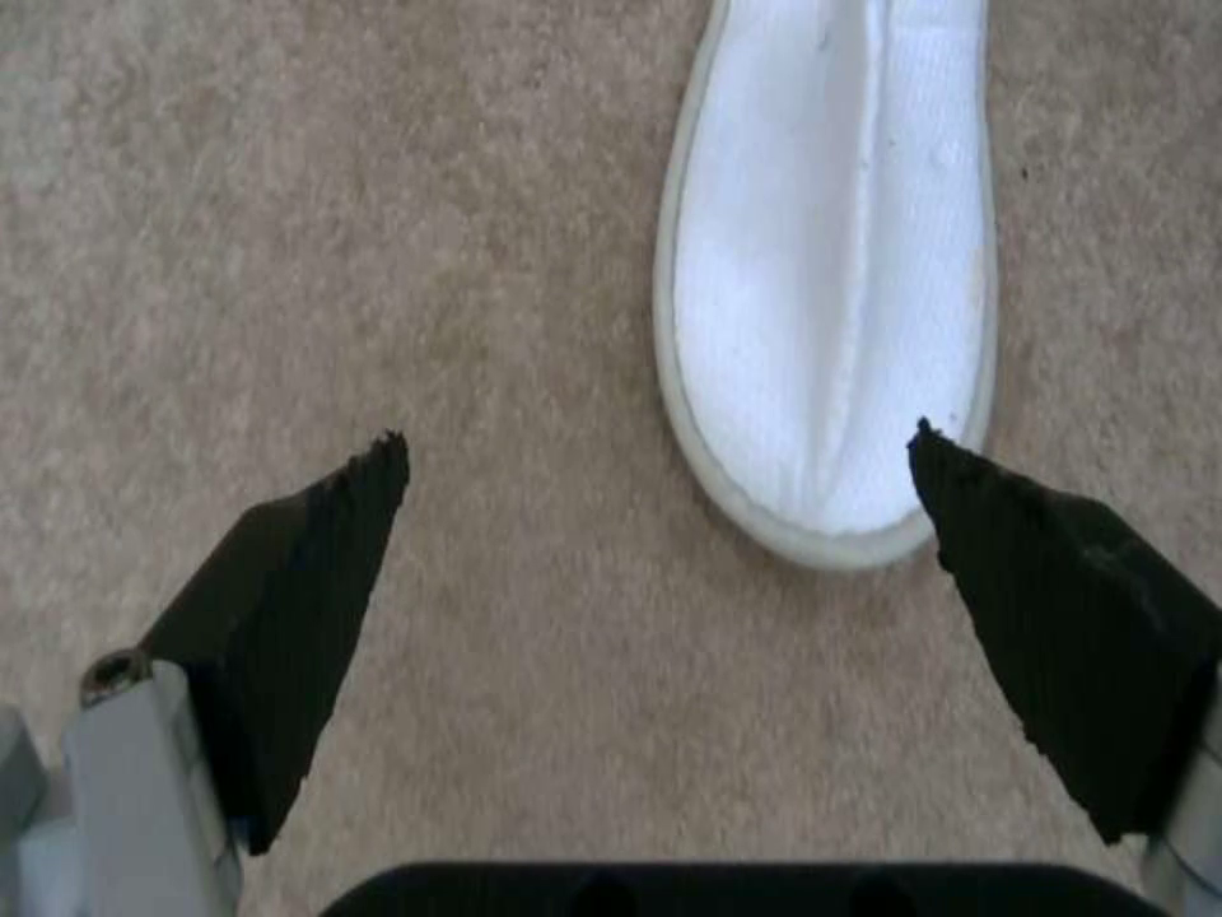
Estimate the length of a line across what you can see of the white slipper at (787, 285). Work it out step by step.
True size: about 11.8 cm
Edge pixels: (653, 285), (997, 285)
Size in pixels = 997 - 653 = 344 px
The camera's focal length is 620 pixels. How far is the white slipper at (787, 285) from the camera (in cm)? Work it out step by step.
Depth = focal length * true size / size in pixels = 620 * 11.8 / 344 = 21.3 cm
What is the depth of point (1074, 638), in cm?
8.6
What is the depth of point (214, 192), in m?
0.222
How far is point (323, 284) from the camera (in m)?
0.219
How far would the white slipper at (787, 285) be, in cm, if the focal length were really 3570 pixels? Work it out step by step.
Depth = focal length * true size / size in pixels = 3570 * 11.8 / 344 = 122.5 cm
